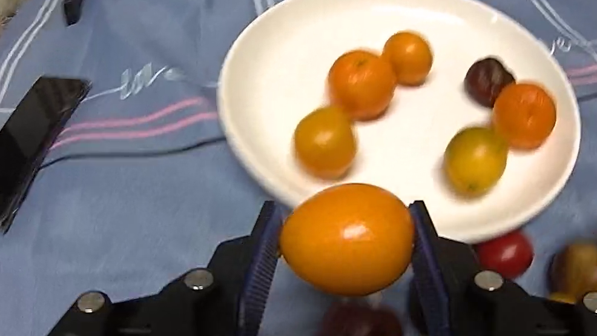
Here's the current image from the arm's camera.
> The phone at pixel (27, 127) would fall on which page of a book spread, right or left, if the image is printed mirrored?
Right.
> To widen the gap between the phone at pixel (27, 127) and the yellow fruit at pixel (347, 239) by nudging only the yellow fruit at pixel (347, 239), which side of the yellow fruit at pixel (347, 239) do you touch, left or right, in the camera's view?
Left.
